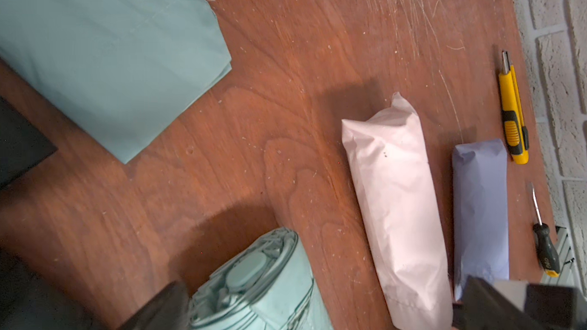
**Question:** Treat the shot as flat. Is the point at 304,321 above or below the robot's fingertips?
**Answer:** Below.

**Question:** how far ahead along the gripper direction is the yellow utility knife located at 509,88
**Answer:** 313 mm.

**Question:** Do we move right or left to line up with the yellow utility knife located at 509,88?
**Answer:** Right.

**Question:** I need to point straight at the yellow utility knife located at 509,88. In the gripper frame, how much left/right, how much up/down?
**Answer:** 250 mm right and 46 mm down.

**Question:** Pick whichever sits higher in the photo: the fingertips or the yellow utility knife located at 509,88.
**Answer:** The yellow utility knife located at 509,88.

